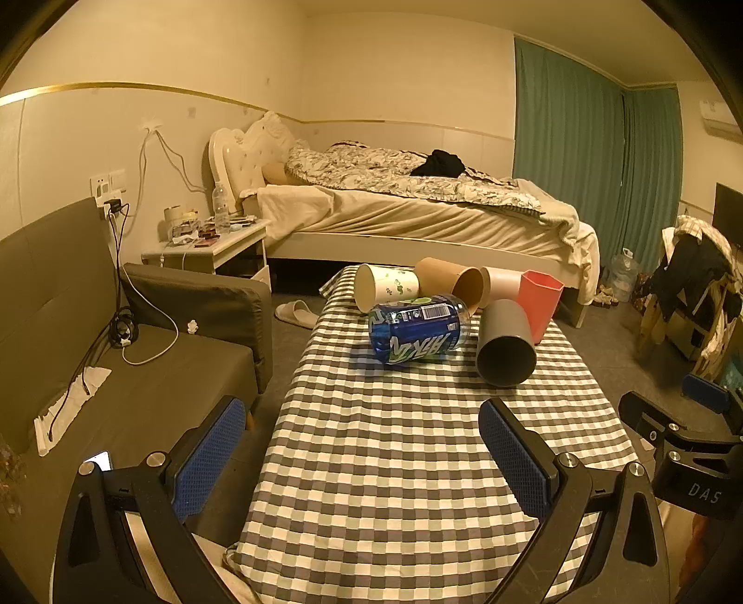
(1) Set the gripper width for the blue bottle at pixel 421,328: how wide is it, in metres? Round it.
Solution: 0.07
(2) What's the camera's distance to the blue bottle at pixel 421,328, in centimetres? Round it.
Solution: 30
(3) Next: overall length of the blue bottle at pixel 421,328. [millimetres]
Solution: 118
